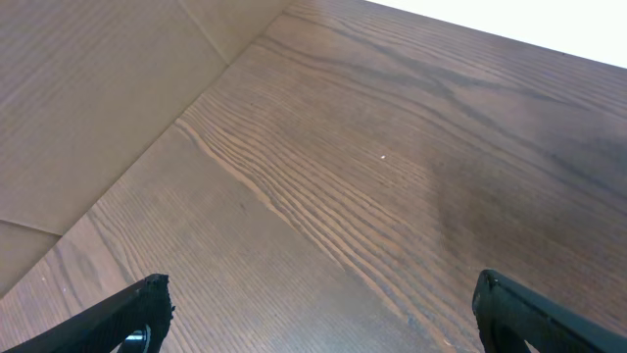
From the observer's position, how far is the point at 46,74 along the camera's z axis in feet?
1.265

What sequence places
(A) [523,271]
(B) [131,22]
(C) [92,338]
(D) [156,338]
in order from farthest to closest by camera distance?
(B) [131,22]
(A) [523,271]
(D) [156,338]
(C) [92,338]

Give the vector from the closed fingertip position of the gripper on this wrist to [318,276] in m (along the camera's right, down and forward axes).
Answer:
(0.005, 0.071, 0.243)

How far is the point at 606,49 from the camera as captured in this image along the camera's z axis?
355 millimetres

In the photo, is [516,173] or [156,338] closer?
[156,338]

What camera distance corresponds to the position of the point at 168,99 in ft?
1.662

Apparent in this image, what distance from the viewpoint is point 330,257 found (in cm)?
34.4

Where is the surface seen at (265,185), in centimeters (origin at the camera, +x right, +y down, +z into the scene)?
(-6.3, 1.1, 41.1)

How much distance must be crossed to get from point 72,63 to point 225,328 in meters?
0.378

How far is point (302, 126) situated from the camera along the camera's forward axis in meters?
0.438

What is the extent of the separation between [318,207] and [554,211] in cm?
23.5

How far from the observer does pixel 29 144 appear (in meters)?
0.404

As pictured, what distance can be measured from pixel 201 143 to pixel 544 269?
0.447 m

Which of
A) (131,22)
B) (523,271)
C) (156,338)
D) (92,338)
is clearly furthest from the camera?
(131,22)

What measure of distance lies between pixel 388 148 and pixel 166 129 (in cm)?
36.3

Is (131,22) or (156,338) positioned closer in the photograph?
(156,338)

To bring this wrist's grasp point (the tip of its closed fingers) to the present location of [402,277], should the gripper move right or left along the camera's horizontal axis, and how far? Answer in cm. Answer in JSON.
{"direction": "right", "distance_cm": 8.7}

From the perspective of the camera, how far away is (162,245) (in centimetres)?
41.8

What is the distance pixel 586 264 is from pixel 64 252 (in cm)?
64.0

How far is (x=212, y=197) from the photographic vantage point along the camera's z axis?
42.8cm

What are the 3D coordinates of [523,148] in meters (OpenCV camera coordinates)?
(0.221, -0.031, 0.335)

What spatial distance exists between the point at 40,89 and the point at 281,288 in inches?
15.01

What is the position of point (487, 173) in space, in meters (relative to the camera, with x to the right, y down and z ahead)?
(0.182, -0.005, 0.335)

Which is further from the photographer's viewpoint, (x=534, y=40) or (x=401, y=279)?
(x=534, y=40)

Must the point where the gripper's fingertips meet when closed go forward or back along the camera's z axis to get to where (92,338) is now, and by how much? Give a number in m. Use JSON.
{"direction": "back", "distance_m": 0.030}

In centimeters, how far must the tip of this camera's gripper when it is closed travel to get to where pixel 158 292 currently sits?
4.4

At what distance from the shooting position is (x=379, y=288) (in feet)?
1.033
